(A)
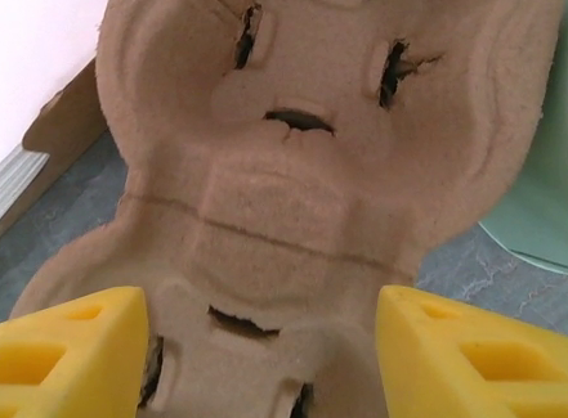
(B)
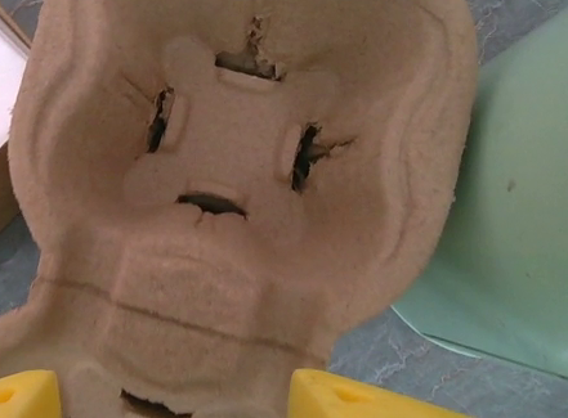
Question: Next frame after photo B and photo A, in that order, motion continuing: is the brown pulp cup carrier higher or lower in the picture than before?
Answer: Higher.

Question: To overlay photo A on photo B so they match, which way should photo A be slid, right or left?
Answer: Left.

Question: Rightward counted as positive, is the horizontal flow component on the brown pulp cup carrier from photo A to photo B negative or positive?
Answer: Negative.

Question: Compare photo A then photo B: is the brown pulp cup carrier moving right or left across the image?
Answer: Left.

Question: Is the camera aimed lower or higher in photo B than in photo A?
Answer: Higher.

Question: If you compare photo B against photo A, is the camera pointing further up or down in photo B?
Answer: Up.

